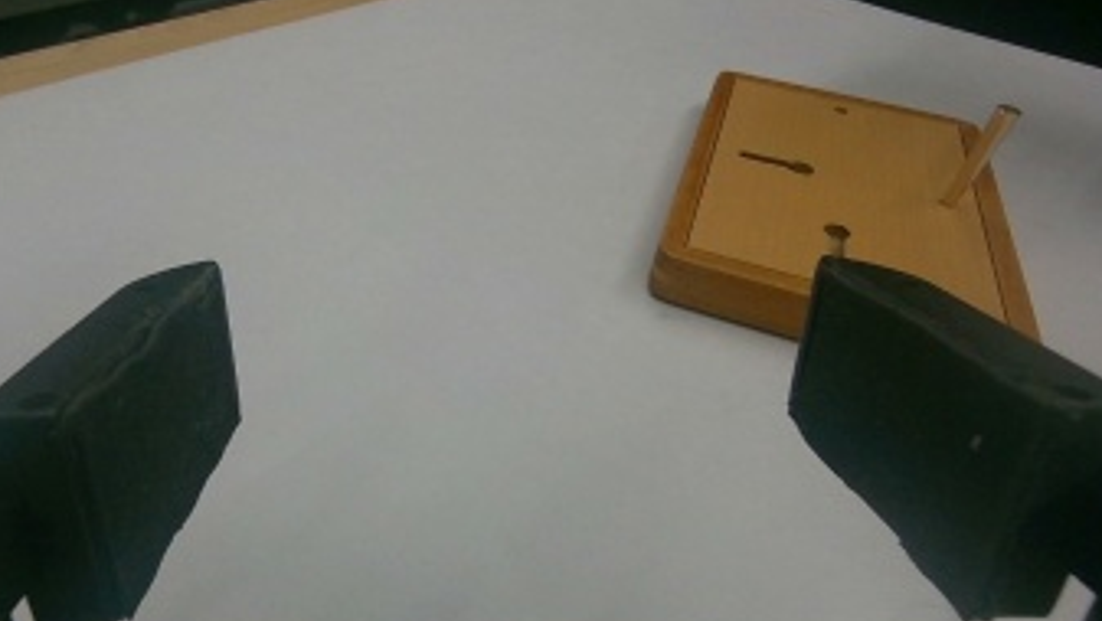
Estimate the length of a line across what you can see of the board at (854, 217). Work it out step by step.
True size: about 12.6 cm
Opposite edges: (676, 194), (1010, 238)
Size in pixels = sqrt((1010 - 676)^2 + (238 - 194)^2) = 337 px
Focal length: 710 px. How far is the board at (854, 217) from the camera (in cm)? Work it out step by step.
Depth = focal length * true size / size in pixels = 710 * 12.6 / 337 = 26.5 cm
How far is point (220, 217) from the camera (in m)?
0.28
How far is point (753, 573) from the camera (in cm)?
18.1
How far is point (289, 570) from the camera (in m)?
0.17
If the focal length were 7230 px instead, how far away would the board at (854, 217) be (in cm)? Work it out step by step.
Depth = focal length * true size / size in pixels = 7230 * 12.6 / 337 = 270.3 cm
